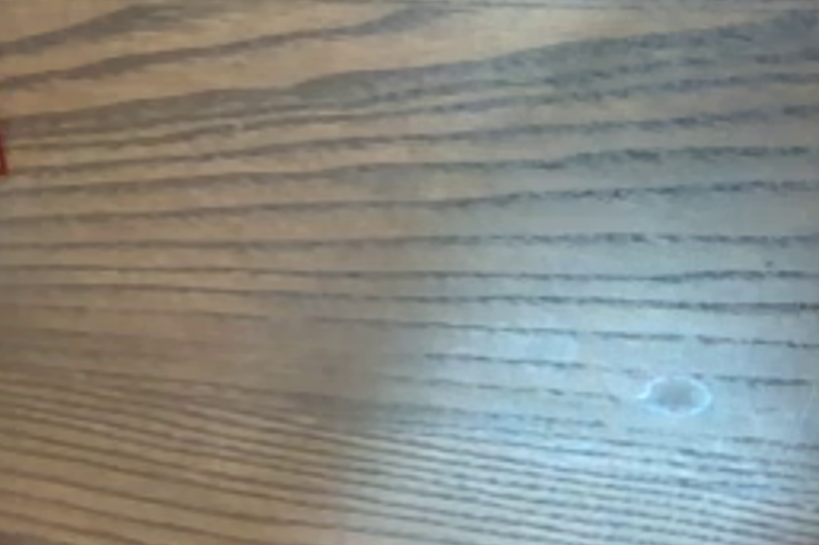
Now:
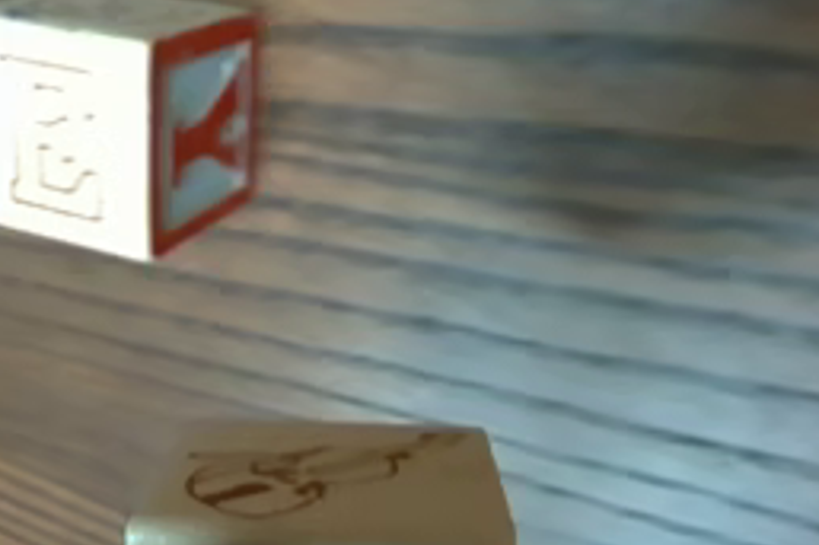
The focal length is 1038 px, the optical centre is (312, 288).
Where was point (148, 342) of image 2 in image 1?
out of view
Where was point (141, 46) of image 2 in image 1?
out of view
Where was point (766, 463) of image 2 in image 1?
[261, 246]
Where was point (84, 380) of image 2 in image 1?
out of view
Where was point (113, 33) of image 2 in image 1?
out of view
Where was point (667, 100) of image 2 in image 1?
[159, 81]
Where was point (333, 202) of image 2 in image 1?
[43, 164]
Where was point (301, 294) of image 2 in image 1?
[44, 217]
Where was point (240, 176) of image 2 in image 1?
out of view
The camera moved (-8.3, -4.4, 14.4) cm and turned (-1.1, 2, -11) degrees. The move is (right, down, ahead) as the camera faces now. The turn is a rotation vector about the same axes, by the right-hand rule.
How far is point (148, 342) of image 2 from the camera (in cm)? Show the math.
Same point in image 1: out of view, so can't triangulate
Estimated depth ≈ 18.2 cm
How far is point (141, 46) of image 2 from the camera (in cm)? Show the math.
Same point in image 1: out of view, so can't triangulate
Estimated depth ≈ 12.6 cm
